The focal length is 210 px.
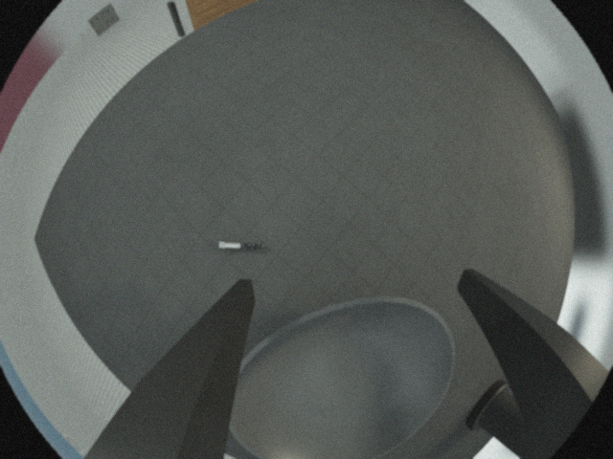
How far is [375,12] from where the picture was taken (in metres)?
0.168

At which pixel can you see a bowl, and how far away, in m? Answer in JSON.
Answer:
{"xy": [344, 381], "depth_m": 0.121}

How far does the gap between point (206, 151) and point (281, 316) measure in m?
0.121

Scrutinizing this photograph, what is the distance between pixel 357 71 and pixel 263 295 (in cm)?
20.1

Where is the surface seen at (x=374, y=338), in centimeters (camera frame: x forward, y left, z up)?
(12.6, -4.7, -7.6)

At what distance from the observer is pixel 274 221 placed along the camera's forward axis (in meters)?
0.128

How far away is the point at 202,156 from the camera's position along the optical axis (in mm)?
124

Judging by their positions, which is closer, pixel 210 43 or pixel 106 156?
pixel 106 156

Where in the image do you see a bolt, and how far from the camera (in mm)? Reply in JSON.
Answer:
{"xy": [238, 245], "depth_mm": 119}

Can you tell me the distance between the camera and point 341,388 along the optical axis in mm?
121

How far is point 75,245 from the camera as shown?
101 millimetres

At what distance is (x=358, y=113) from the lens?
0.143 m

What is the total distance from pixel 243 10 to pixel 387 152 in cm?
24.3

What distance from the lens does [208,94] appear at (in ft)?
0.419

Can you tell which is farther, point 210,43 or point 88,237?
point 210,43

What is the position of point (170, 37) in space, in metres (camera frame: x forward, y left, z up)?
(0.857, 1.044, 1.479)

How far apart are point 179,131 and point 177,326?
0.140 meters

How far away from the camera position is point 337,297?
0.425 ft
